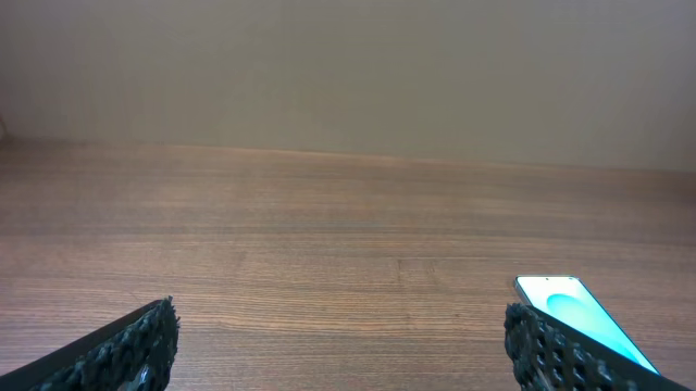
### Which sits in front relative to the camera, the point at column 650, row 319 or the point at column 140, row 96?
the point at column 650, row 319

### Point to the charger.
not found

